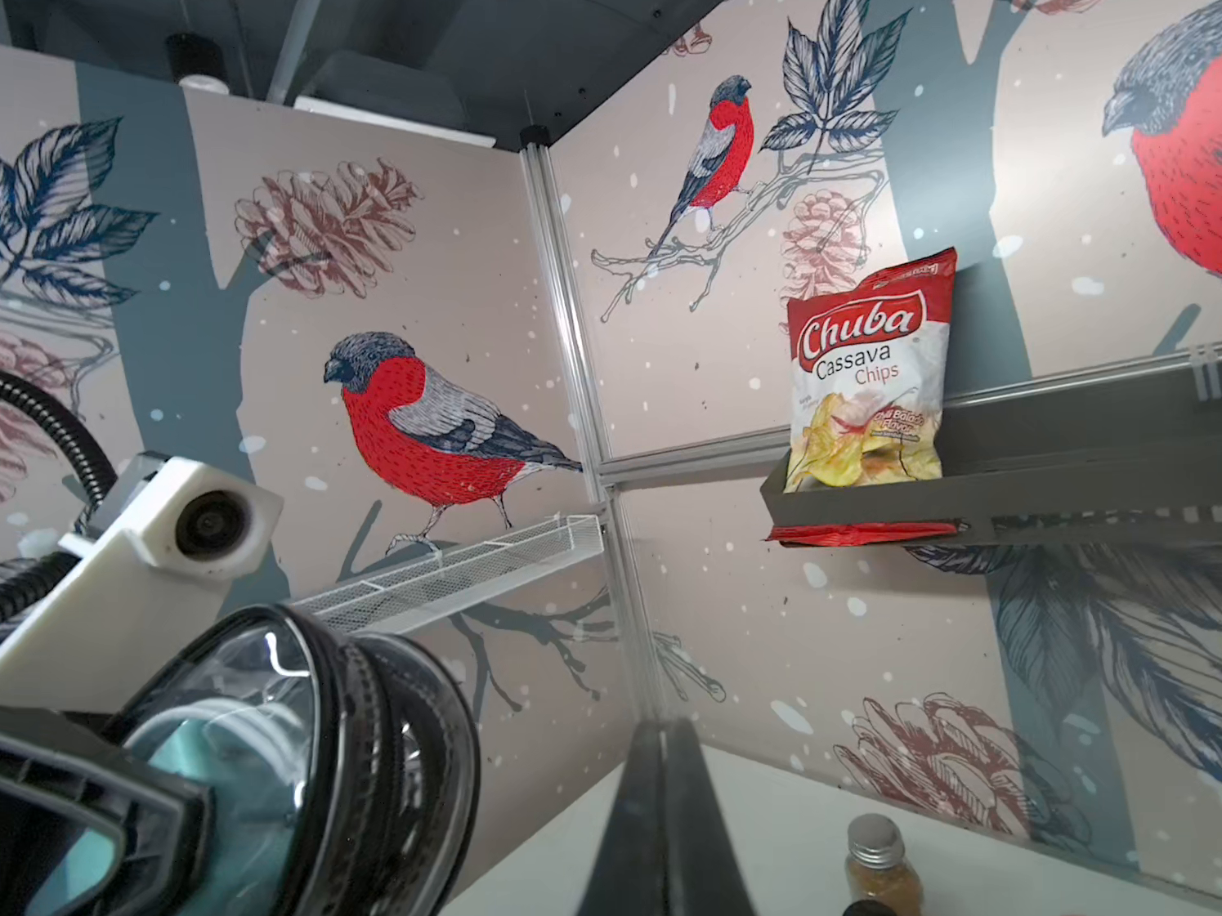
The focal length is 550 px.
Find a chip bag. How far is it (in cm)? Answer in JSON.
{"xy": [872, 335], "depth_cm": 53.4}
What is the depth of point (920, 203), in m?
0.58
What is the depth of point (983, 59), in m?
0.52
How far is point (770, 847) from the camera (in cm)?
61.5
